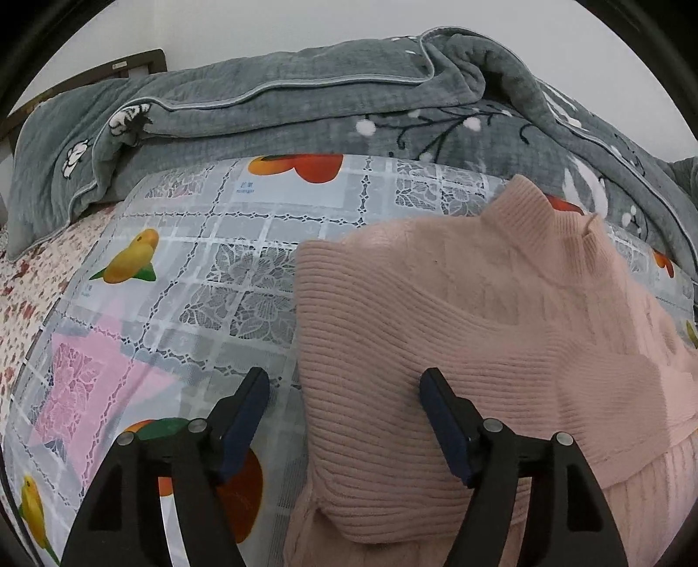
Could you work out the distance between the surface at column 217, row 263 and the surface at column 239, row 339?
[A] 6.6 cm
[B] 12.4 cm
[A] 6.6 cm

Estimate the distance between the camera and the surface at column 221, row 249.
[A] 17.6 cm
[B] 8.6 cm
[A] 17.6 cm

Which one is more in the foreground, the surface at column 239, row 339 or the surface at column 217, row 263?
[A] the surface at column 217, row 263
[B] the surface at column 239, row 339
[B] the surface at column 239, row 339

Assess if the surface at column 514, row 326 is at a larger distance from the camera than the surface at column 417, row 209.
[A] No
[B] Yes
[A] No

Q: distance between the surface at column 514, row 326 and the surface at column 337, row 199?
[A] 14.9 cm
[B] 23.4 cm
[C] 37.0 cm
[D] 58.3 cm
[A] 14.9 cm

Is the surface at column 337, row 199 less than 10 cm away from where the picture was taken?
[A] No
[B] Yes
[A] No

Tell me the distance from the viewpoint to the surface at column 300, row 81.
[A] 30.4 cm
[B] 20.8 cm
[B] 20.8 cm

